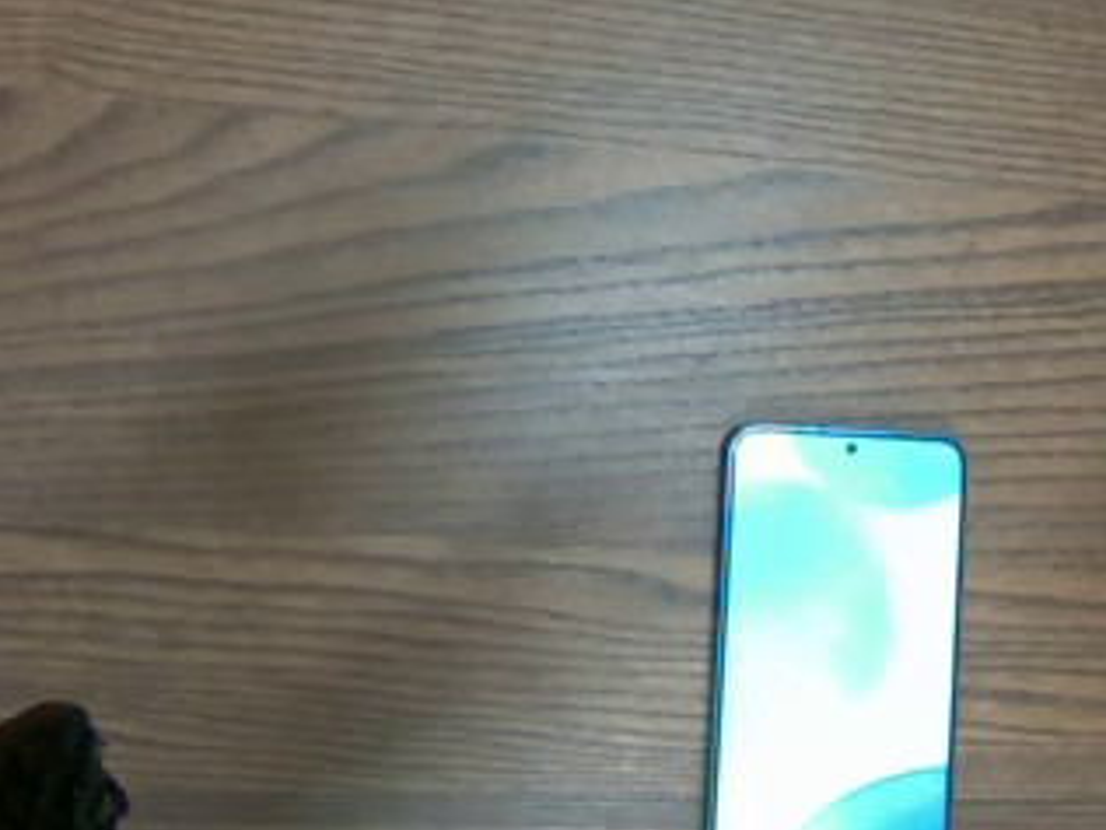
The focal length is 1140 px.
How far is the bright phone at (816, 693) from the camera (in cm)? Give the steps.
Physical size ≈ 7.4 cm
Edges: (714, 688), (952, 700)
Apparent size = √((952 - 714)² + (700 - 688)²) = 238 px
Distance = focal length × physical size / apparent size = 1140 × 7.4 / 238 = 35.4 cm
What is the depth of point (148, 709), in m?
0.317
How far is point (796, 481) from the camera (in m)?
0.342
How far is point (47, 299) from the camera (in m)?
0.316
